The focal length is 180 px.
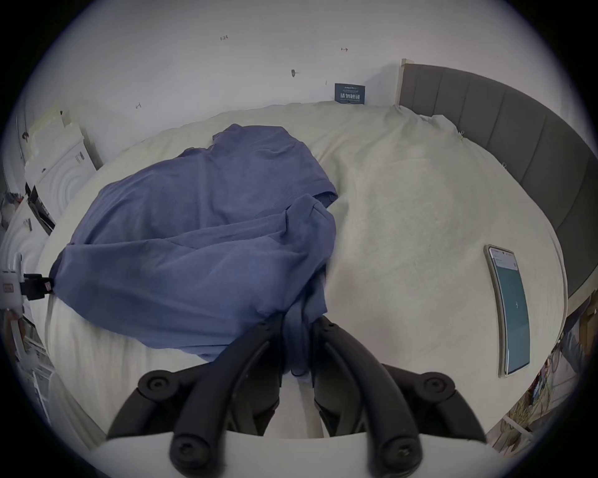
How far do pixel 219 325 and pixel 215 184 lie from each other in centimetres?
18.2

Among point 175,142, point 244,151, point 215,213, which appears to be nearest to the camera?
point 215,213

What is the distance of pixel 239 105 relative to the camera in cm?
74.3

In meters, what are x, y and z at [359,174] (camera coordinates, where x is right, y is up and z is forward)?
(0.083, 0.089, 0.223)

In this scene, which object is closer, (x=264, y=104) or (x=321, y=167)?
(x=321, y=167)

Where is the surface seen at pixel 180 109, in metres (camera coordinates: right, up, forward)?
(-0.690, 0.754, 0.685)

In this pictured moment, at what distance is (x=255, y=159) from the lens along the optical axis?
245mm

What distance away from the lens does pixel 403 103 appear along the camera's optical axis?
62.6 centimetres

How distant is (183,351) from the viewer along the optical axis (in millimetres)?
111

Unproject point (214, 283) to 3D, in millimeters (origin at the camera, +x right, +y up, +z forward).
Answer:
(-71, -37, 135)

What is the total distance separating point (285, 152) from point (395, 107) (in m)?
0.792

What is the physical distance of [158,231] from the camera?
17.3cm

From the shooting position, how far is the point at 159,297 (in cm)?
12.6

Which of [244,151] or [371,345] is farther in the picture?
[244,151]

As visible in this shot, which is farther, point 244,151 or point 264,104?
point 264,104

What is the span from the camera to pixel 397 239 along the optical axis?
162 mm

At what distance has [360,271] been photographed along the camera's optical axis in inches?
5.55

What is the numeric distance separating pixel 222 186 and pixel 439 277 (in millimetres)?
272

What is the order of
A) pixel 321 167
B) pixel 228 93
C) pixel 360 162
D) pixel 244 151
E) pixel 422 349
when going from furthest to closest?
pixel 228 93
pixel 244 151
pixel 360 162
pixel 321 167
pixel 422 349

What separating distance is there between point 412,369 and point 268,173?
25.9 cm

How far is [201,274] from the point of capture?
0.140 metres

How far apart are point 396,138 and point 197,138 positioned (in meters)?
0.530

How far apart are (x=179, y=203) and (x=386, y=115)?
2.178ft
